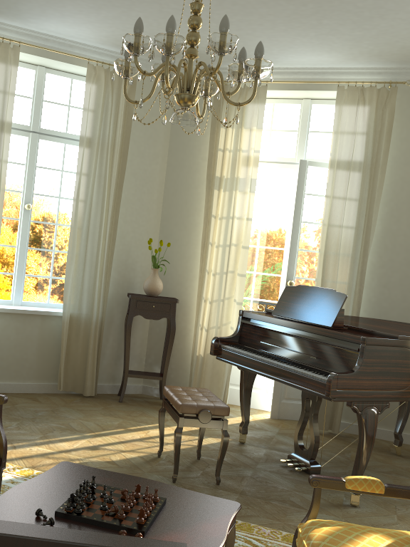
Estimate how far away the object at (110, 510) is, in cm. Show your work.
Edge pixels: (55, 518), (166, 499)
True size ≈ 45.3 cm
Size in the image = √((166 − 55)² + (518 − 499)²) = 113 px
Focal length ≈ 630 px
Distance from the camera = focal length × true size / size in the image = 630 × 45.3 / 113 = 252.6 cm
